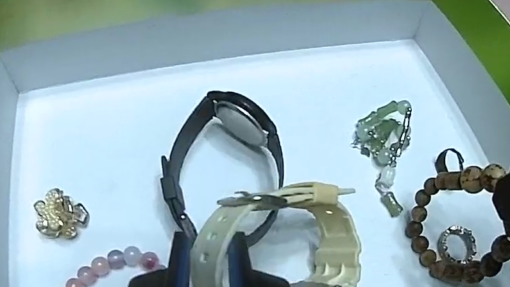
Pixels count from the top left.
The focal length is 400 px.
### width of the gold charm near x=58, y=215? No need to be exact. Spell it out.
two centimetres

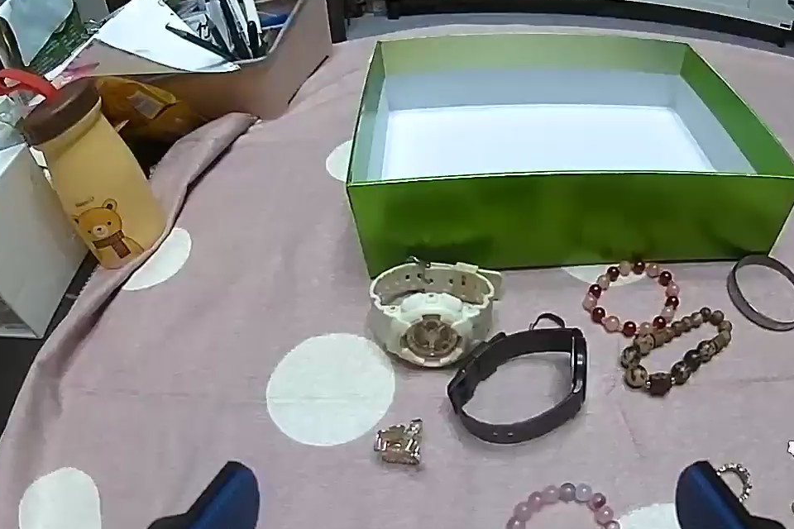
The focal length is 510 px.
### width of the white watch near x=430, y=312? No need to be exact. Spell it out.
six centimetres

